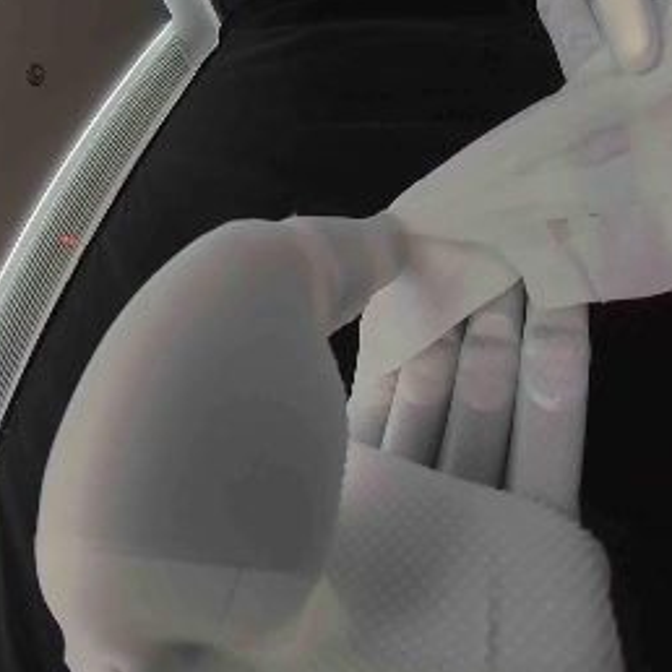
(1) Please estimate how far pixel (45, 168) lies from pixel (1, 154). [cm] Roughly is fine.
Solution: ~16 centimetres.
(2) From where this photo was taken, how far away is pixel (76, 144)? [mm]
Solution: ~932 millimetres.
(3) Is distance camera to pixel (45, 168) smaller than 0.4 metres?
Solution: No.
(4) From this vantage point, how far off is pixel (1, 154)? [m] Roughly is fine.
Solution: ~0.72 metres.
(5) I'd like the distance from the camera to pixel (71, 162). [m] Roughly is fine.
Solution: ~0.93 metres.
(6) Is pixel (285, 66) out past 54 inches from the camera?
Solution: No.
